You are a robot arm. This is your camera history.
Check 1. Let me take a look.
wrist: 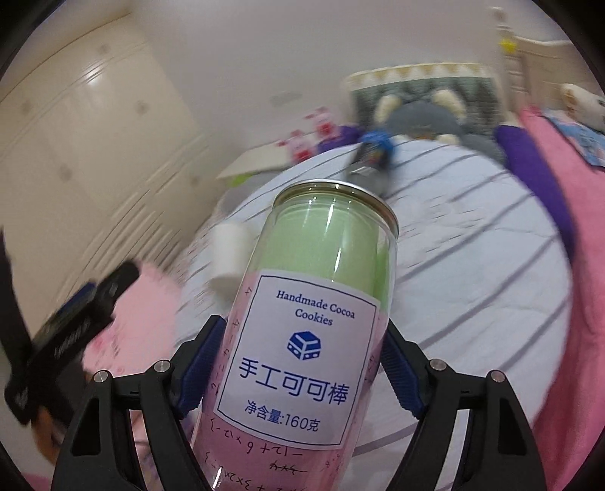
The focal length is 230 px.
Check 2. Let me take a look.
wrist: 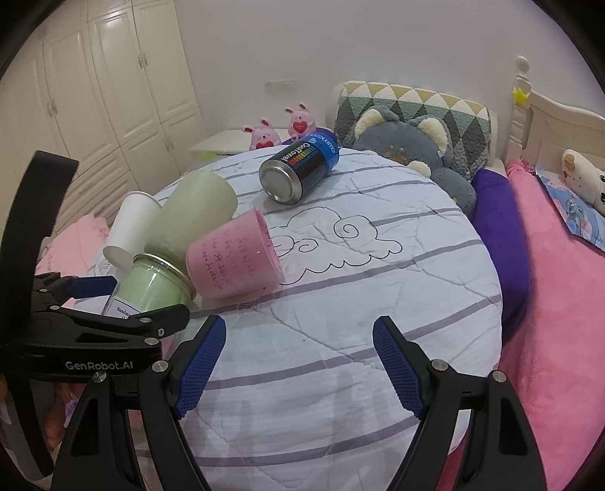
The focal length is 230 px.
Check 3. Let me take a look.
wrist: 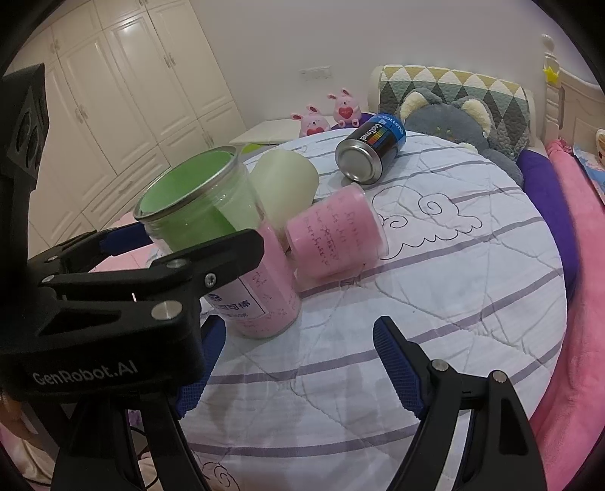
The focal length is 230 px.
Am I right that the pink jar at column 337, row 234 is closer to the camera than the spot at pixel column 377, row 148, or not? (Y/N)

Y.

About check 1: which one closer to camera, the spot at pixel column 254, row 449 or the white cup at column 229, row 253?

spot at pixel column 254, row 449

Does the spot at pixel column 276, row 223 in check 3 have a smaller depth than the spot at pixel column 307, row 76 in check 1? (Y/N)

Y.

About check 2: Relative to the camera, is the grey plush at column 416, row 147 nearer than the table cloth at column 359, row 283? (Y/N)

N.

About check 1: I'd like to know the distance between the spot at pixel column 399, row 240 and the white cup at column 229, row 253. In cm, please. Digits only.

20.6

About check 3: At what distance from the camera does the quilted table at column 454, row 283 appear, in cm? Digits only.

15.8

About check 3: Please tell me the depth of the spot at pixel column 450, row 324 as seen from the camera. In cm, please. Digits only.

13.9

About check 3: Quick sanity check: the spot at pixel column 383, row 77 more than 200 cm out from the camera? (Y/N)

N.

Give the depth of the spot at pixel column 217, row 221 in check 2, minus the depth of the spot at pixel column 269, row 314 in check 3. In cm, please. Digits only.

7.3

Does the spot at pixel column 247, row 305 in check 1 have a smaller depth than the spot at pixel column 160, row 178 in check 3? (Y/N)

Y.

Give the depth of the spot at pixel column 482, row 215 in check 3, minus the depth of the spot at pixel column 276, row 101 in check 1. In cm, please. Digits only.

-110.1

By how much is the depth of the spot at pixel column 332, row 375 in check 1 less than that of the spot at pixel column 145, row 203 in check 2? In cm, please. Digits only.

18.3

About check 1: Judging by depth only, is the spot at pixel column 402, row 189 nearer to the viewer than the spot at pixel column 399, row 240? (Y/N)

N.

